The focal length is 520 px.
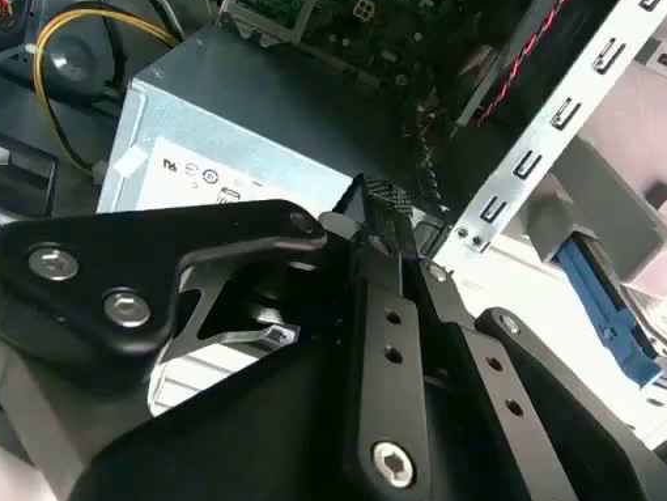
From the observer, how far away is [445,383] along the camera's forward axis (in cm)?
9.5

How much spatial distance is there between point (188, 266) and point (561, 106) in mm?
147

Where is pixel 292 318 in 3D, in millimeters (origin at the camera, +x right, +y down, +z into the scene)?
(-9, 15, 112)

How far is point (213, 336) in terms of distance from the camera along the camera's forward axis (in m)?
0.103

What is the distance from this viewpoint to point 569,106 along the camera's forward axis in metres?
0.178

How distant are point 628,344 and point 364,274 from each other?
0.750 feet

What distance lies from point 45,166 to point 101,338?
0.625ft

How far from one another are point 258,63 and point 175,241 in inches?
8.16

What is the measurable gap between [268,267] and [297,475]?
4.9 cm

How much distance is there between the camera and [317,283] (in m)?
0.112

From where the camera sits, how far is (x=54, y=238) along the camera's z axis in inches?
3.07

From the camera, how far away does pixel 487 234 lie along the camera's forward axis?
210mm

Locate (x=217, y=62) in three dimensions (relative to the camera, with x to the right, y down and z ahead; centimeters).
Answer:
(-5.6, -9.1, 24.8)

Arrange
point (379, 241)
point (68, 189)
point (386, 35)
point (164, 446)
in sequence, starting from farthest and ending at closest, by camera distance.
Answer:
point (386, 35), point (68, 189), point (379, 241), point (164, 446)

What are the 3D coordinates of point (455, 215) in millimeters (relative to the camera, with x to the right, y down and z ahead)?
(50, -15, 213)

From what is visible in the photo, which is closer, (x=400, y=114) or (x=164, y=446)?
(x=164, y=446)

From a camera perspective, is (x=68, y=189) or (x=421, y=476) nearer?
(x=421, y=476)

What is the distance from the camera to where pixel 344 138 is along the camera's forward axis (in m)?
0.244

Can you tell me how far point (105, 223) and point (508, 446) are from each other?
2.81 inches

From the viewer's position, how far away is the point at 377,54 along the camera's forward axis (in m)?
0.316

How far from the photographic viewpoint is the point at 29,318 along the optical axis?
0.223 ft

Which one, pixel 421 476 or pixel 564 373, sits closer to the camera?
pixel 421 476

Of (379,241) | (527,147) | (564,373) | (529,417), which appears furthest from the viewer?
(527,147)
